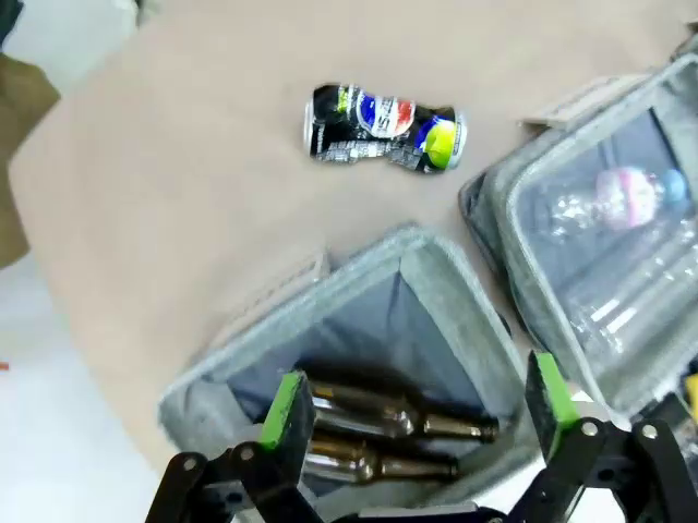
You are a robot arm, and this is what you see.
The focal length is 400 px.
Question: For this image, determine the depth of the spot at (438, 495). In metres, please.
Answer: 0.310 m.

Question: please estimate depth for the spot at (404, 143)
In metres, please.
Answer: 0.309 m.

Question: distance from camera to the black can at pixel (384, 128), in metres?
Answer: 0.304 m.

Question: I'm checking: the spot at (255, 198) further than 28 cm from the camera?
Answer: Yes.

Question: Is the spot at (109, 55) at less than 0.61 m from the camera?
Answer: Yes.

